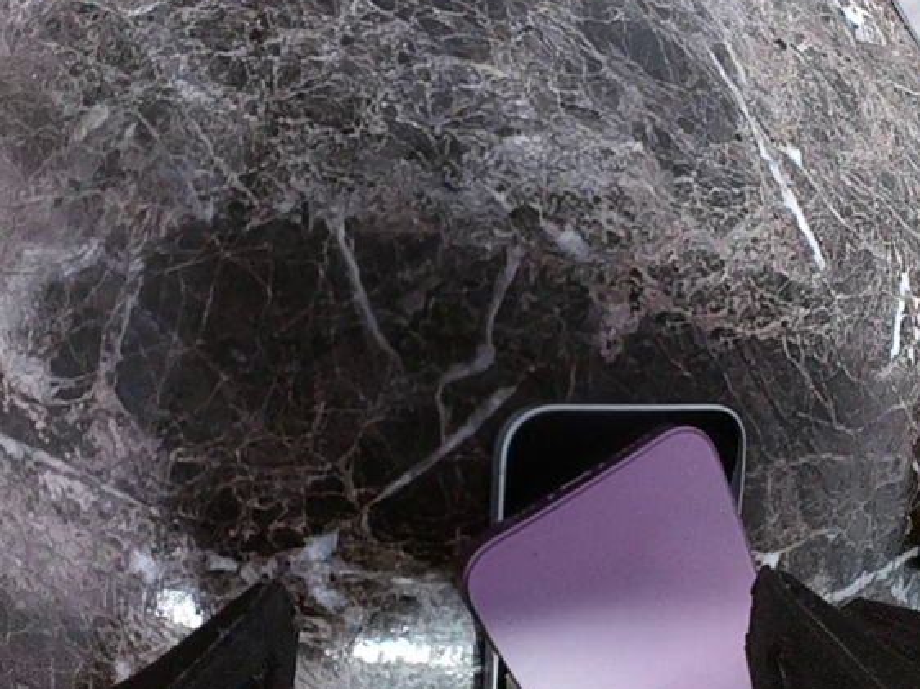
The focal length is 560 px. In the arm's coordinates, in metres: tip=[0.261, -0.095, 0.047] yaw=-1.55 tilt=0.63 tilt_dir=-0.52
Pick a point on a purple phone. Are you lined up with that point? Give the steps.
Purple phone: pixel (609, 596)
Going straight down, the gripper lands at: (489, 583)
Offset right in the image ≈ 0.030 m
Offset up in the image ≈ -0.008 m
Image right, in the arm's axes = (cos(yaw), sin(yaw)) = (cos(-1.55), sin(-1.55)) = (0.021, -1.000)
Image up, in the arm's axes = (-sin(yaw), cos(yaw)) = (1.000, 0.021)
Move = offset right * image right + offset up * image up = 0.030 * (0.021, -1.000) + (-0.008) * (1.000, 0.021) = (-0.007, -0.030) m
New position = tip + move = (0.261, -0.095) + (-0.007, -0.030) = (0.254, -0.125) m
Length of the move = sqrt((-0.007)^2 + (-0.030)^2) = 0.031 m
Lined up (within 0.02 m)? 0.031 >= 0.02, so no
